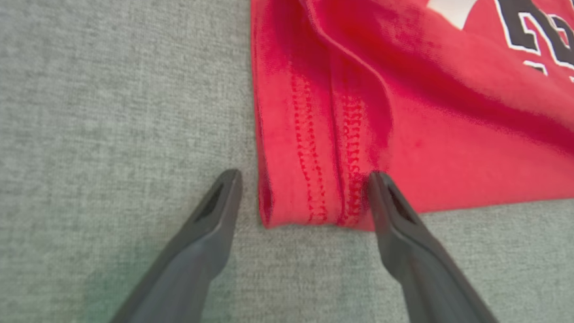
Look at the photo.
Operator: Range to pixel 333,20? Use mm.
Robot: 111 mm
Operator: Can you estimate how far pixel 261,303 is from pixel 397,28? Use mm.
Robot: 100 mm
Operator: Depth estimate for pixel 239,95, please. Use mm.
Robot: 105 mm
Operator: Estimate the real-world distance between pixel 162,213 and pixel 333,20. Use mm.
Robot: 84 mm
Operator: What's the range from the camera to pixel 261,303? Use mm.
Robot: 94 mm
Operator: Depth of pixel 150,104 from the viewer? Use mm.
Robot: 94 mm
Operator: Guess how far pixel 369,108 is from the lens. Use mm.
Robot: 111 mm
